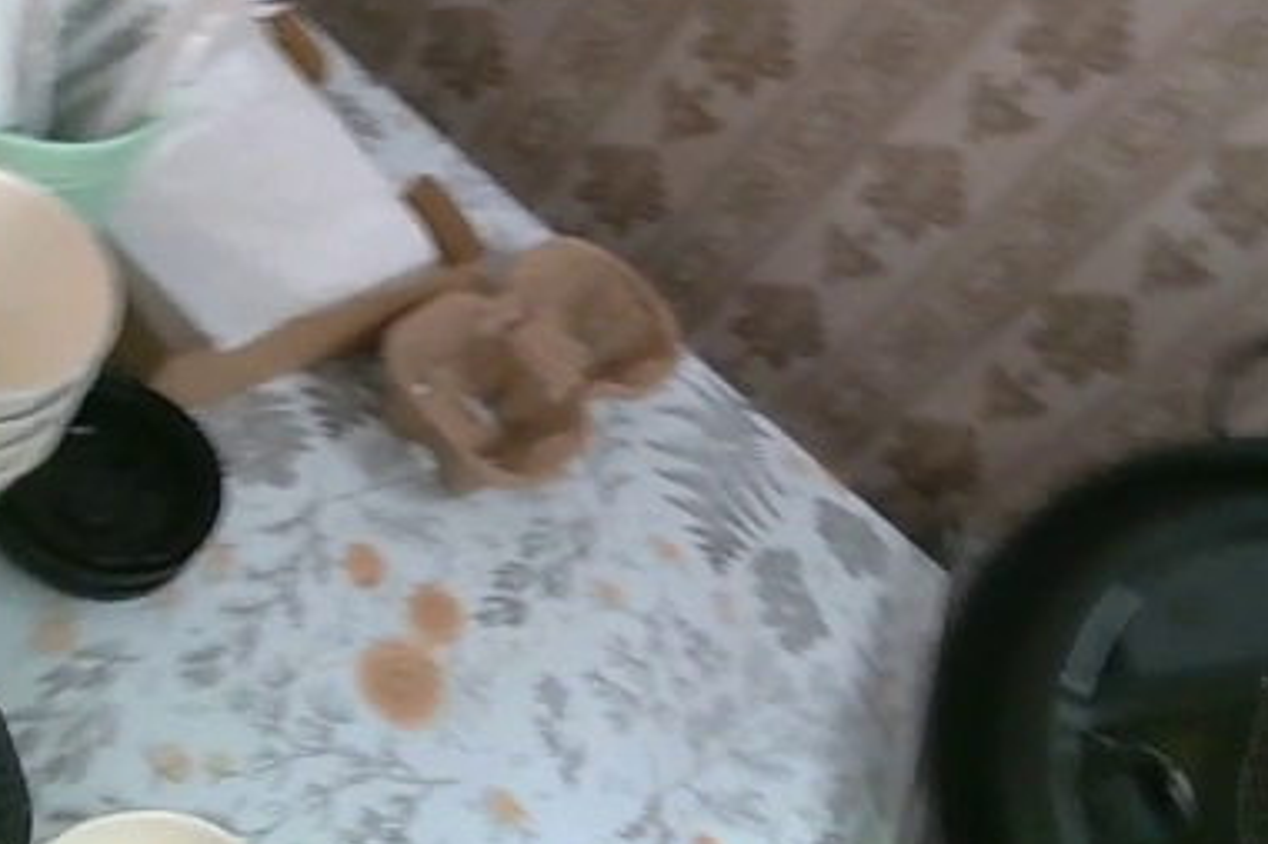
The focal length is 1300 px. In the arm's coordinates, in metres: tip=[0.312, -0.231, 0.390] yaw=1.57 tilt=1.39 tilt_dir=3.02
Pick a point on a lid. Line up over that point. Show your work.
Lid: at (1196, 778)
Spot straight below the gripper: below the image
Error right in the image ≈ 0.094 m
Error up in the image ≈ 0.035 m
Image right, in the arm's axes = (cos(yaw), sin(yaw)) = (cos(1.57), sin(1.57)) = (0.001, 1.000)
Image up, in the arm's axes = (-sin(yaw), cos(yaw)) = (-1.000, 0.001)
Move = error right * image right + error up * image up = 0.094 * (0.001, 1.000) + 0.035 * (-1.000, 0.001) = (-0.035, 0.094) m
New position = tip + move = (0.312, -0.231) + (-0.035, 0.094) = (0.277, -0.137) m
Length of the move = sqrt((-0.035)^2 + 0.094^2) = 0.100 m
Lined up already (within 0.02 m)? 0.100 >= 0.02, so no
